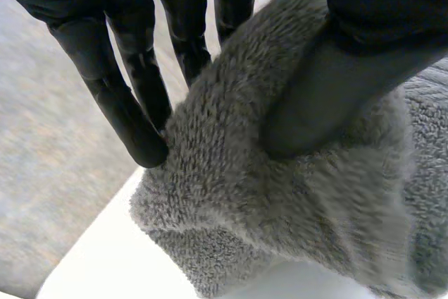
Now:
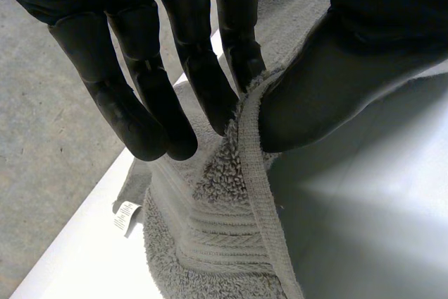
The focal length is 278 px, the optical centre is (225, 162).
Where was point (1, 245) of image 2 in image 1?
[47, 223]
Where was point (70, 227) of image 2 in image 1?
[112, 211]
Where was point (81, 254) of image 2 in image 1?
[133, 240]
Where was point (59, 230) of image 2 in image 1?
[99, 213]
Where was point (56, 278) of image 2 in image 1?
[106, 260]
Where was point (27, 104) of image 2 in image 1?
[81, 89]
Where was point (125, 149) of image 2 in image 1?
hidden
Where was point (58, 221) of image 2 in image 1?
[99, 205]
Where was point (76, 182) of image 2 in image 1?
[118, 168]
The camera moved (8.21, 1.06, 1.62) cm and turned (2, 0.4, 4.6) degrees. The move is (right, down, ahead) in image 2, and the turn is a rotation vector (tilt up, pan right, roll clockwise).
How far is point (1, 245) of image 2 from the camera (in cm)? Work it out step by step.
Match in image 1: (47, 223)
Lens distortion: small
Without the rotation = (47, 223) rotated by (-2, -0.4, -4.6) degrees = (49, 248)
Parallax in x = 49 − 1 = 48 px
Pixels from centre = 49 − 225 = -176 px
Depth = (focal length × move right − pixels from centre × move ahead) ÷ parallax = (278 × 8.21 − (-176) × 1.62) ÷ 48 = (2282.38 − (-285.12)) ÷ 48 = 2567.5 ÷ 48 = 53.5 cm
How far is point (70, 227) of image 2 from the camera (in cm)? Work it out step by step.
Match in image 1: (112, 211)
Lens distortion: small
Without the rotation = (112, 211) rotated by (-2, -0.4, -4.6) degrees = (114, 230)
Parallax in x = 114 − 70 = 44 px
Pixels from centre = 114 − 225 = -111 px
Depth = (focal length × move right − pixels from centre × move ahead) ÷ parallax = (278 × 8.21 − (-111) × 1.62) ÷ 44 = (2282.38 − (-179.82)) ÷ 44 = 2462.2 ÷ 44 = 56.0 cm
